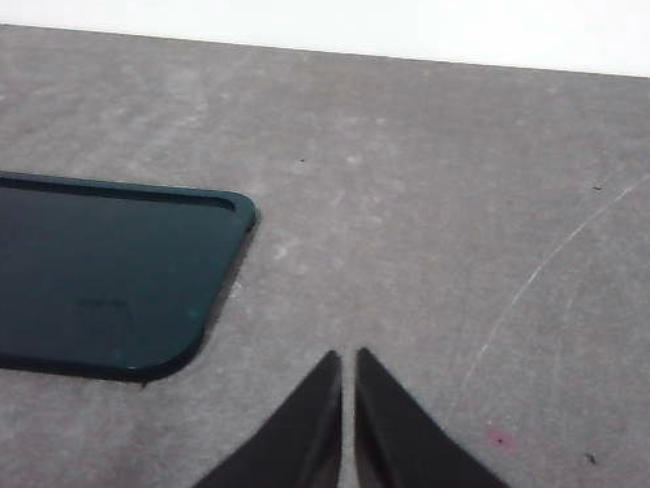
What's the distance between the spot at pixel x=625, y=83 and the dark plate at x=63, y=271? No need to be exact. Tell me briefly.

Around 60 cm, point to point.

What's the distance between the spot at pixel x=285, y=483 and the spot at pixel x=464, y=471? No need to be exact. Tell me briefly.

Around 2 cm, point to point.

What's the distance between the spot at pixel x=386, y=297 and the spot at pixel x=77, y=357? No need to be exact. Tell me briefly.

Around 16 cm, point to point.

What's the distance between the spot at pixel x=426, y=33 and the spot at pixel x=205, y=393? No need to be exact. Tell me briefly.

Around 53 cm, point to point.

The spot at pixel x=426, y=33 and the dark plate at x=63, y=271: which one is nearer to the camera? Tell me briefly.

It's the dark plate at x=63, y=271.

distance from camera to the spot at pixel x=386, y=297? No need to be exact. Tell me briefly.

I'd estimate 32 cm.

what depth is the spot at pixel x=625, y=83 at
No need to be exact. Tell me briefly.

The spot at pixel x=625, y=83 sits about 64 cm away.

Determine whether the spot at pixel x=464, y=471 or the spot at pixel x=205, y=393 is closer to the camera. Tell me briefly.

Closer: the spot at pixel x=464, y=471

